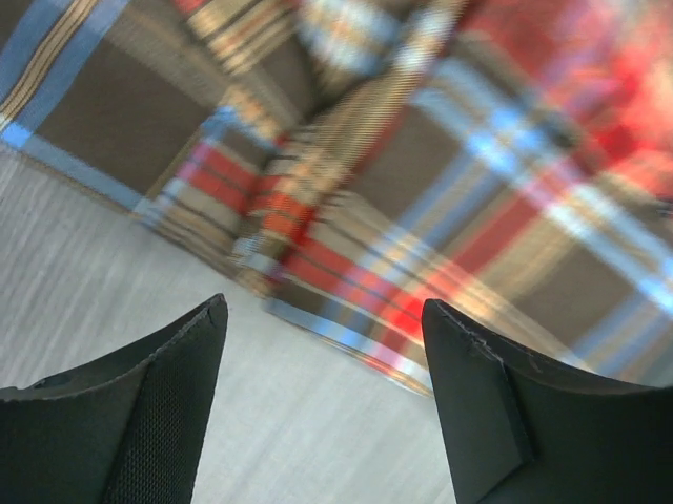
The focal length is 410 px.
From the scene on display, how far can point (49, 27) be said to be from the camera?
0.442 ft

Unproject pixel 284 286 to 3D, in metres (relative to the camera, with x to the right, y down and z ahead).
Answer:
(-0.022, 0.013, 0.174)

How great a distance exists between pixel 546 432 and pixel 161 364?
76 millimetres

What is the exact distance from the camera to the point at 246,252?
172 mm

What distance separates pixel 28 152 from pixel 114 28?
0.174 feet

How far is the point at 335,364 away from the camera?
8.63 inches

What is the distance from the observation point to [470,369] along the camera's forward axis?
0.328 feet

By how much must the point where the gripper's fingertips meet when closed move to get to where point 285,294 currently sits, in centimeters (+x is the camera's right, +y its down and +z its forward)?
(-1.9, -0.1, 2.5)

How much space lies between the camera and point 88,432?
0.062 meters

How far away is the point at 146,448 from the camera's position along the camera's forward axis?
0.270ft

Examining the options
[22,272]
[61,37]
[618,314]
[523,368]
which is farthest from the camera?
[618,314]

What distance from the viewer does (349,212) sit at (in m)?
0.168

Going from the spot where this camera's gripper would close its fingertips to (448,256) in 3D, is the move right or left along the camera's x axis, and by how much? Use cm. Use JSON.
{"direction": "right", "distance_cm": 5.3}

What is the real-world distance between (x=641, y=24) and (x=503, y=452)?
171mm

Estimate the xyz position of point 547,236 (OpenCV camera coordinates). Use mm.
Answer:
(94, -8, 184)

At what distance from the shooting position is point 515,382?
0.077 metres

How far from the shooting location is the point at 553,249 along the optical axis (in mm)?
186

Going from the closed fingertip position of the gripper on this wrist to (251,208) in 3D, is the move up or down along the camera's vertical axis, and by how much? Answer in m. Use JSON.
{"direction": "up", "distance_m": 0.037}

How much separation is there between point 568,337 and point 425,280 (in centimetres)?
8.0

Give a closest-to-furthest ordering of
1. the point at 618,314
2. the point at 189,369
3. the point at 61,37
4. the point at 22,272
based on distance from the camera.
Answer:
1. the point at 189,369
2. the point at 61,37
3. the point at 22,272
4. the point at 618,314

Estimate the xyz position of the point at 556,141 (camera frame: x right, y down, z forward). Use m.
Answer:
(0.088, -0.046, 0.165)

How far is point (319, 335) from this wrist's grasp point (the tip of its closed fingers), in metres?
0.040

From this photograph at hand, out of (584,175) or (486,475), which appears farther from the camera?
(584,175)

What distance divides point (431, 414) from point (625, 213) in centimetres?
15.2

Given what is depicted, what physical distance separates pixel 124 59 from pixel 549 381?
0.159 metres

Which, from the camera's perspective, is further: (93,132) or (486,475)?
(93,132)
